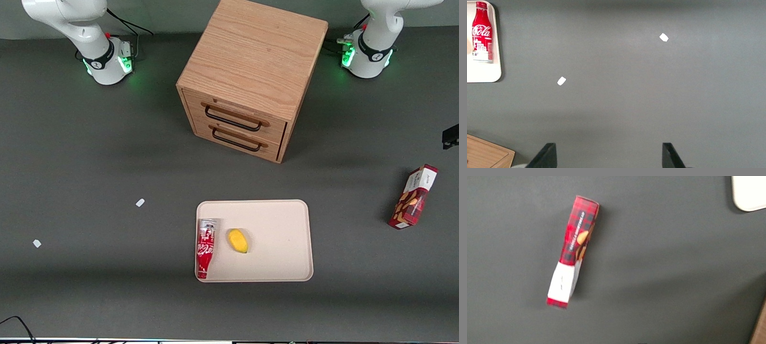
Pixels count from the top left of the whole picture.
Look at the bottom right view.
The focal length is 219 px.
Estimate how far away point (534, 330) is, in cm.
55.2
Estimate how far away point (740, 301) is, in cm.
50.6
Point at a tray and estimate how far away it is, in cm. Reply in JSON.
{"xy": [749, 178], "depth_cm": 43.3}
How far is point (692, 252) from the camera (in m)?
0.479
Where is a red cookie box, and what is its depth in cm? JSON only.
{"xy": [574, 253], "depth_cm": 38.3}
